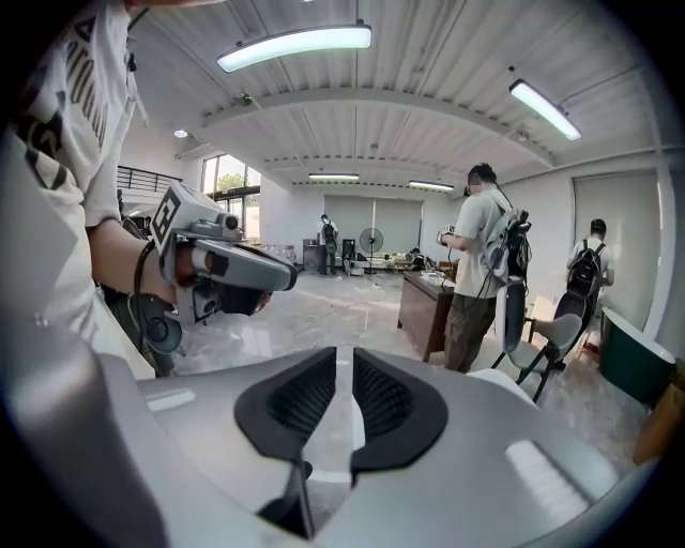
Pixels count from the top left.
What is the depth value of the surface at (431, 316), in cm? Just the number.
123.2
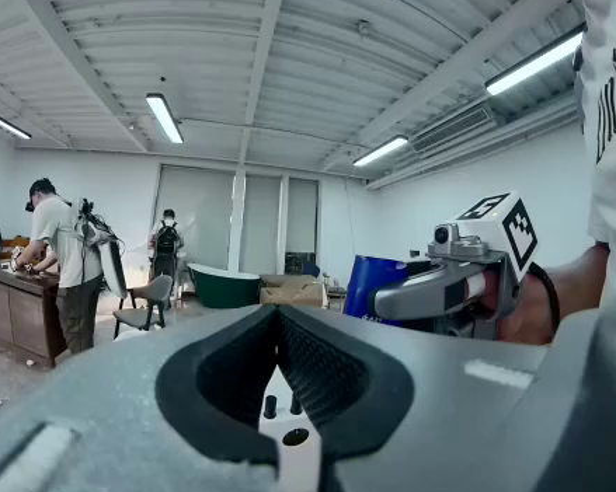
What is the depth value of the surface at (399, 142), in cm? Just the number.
268.3
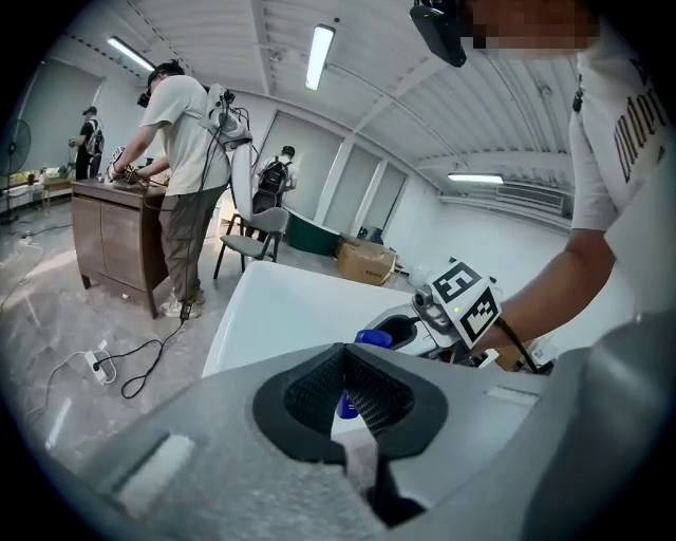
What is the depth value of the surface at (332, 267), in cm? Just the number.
292.5
